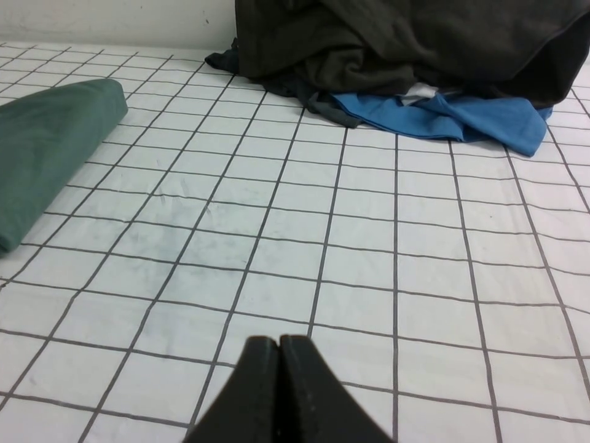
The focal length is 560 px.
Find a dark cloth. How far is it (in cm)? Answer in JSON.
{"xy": [501, 48], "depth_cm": 54.2}
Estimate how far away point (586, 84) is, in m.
0.63
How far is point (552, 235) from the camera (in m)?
0.40
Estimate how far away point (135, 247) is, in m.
0.38
